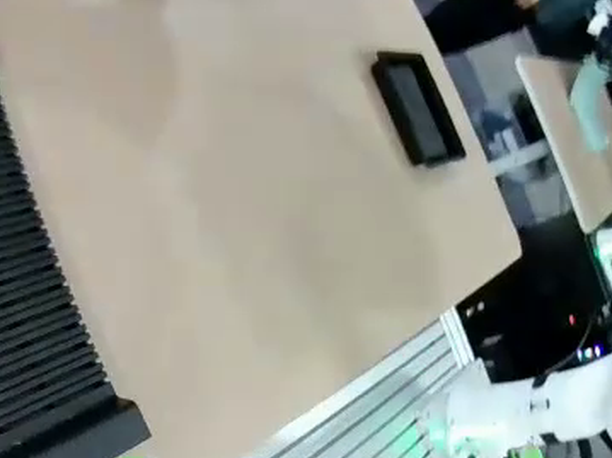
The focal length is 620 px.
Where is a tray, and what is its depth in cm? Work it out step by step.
Location: (418, 108)
Edges: (391, 51), (440, 164)
Apparent span = √((440 - 391)² + (164 - 51)²) = 123 px
True span ≈ 19.0 cm
Distance = focal length × true span / apparent span = 620 × 19.0 / 123 = 95.8 cm
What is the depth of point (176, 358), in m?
0.516
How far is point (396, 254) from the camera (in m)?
0.799
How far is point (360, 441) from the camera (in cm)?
87.7
